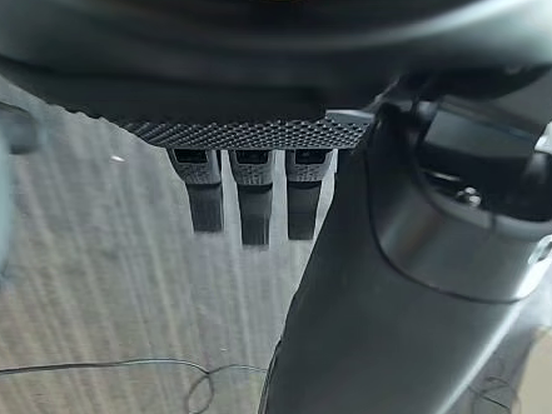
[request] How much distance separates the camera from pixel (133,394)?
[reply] Roughly 83.0 centimetres.
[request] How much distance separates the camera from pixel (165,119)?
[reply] Roughly 7.0 centimetres.
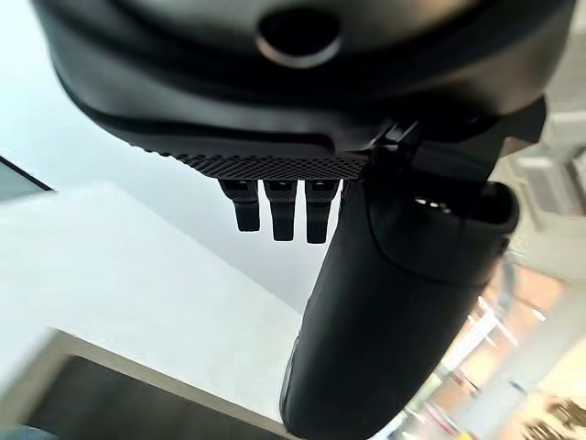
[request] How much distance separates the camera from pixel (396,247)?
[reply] Roughly 6.1 centimetres.
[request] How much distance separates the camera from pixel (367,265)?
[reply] Roughly 6.6 centimetres.
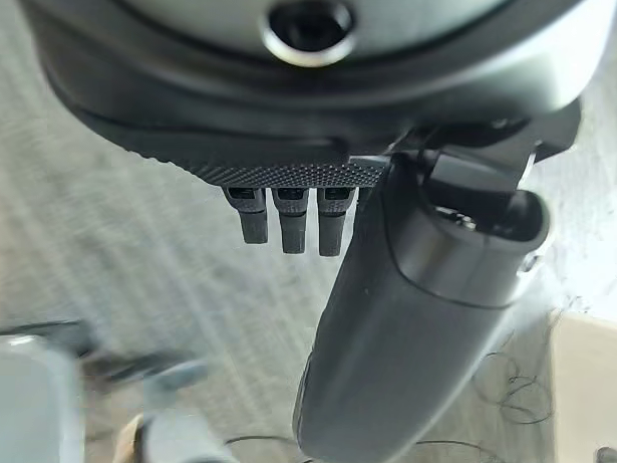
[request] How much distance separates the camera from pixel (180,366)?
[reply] Roughly 65.4 centimetres.
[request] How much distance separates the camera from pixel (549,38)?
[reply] Roughly 4.0 centimetres.
